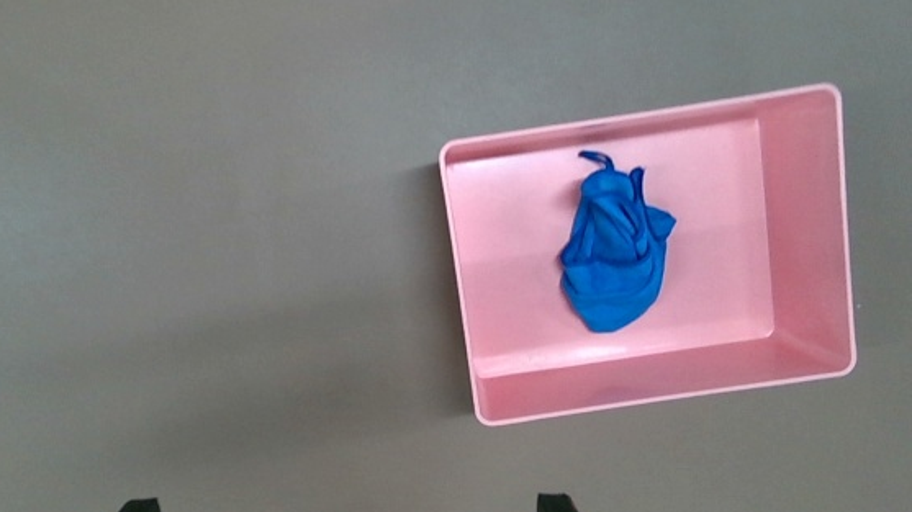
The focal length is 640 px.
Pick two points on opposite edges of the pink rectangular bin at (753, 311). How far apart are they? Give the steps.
Actual span ≈ 33.4 cm
Edges: (458, 283), (846, 227)
Span in the image = √((846 − 458)² + (283 − 227)²) = 392 px
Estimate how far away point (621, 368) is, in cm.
60.8
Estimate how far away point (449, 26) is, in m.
0.59
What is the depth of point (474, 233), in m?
0.62
